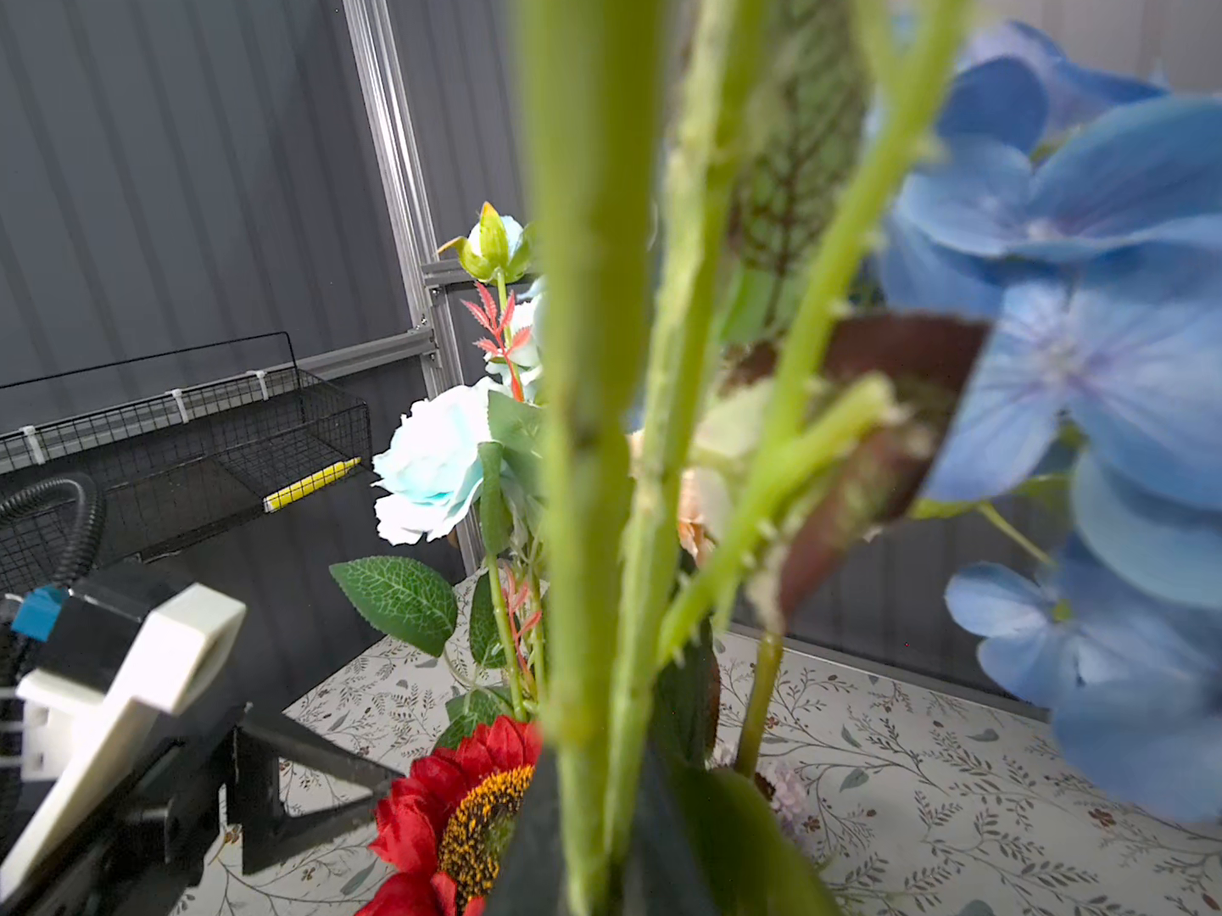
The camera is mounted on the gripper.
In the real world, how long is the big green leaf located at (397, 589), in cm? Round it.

5 cm, roughly.

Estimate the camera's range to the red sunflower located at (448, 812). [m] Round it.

Its depth is about 0.20 m.

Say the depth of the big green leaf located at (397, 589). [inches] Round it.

Looks like 9 in.

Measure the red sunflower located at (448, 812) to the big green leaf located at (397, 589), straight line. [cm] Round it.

That's roughly 7 cm.

